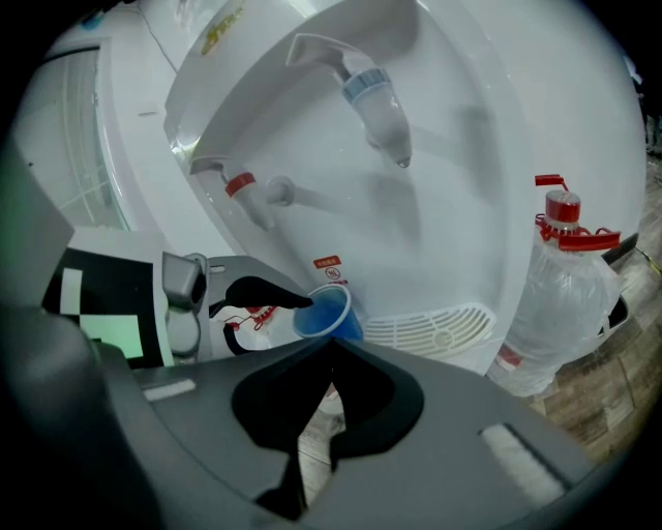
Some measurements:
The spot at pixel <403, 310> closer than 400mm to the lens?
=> yes
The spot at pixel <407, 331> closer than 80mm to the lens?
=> no
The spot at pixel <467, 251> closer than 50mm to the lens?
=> no
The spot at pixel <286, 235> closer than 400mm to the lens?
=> yes
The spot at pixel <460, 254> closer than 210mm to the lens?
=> yes
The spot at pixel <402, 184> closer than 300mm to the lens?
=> yes
